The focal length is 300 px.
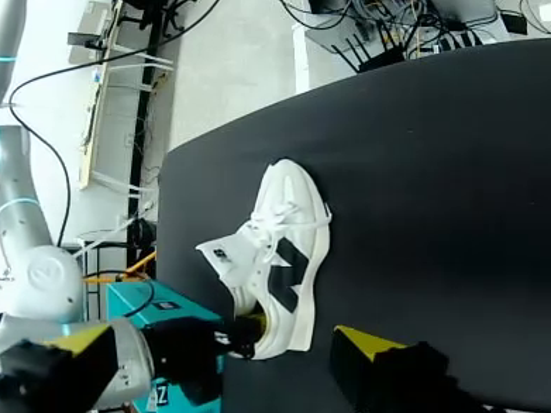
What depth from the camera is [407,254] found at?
325 millimetres

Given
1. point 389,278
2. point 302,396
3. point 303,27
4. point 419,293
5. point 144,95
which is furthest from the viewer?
point 144,95

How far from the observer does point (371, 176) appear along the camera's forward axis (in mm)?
371

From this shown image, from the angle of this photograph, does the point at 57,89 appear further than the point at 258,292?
Yes

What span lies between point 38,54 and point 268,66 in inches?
112.28

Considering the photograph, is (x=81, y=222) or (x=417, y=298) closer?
(x=417, y=298)

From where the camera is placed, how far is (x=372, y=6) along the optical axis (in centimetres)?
97.6

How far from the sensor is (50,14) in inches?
91.17

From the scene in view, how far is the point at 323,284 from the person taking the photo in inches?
16.18

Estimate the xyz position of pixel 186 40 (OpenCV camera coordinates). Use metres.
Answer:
(-0.842, -1.764, 2.663)

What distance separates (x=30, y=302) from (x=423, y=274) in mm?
439

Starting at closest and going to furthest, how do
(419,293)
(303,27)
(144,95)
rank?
(419,293) < (303,27) < (144,95)

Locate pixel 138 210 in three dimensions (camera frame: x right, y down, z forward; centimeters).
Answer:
(-157.5, 3.5, 318.8)

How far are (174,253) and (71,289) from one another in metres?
0.505

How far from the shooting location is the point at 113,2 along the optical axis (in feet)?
9.284

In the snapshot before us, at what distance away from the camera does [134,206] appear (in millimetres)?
3178

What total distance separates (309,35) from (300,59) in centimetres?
45.5

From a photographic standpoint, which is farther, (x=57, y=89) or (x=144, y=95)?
(x=144, y=95)

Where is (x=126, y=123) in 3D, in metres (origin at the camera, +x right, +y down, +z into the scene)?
(-1.750, -1.040, 3.152)

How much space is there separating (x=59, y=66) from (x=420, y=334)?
385.7cm

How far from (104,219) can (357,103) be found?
127.75 inches

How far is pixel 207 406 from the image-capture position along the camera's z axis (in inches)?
20.80

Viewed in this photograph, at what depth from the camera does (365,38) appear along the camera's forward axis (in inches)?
40.91
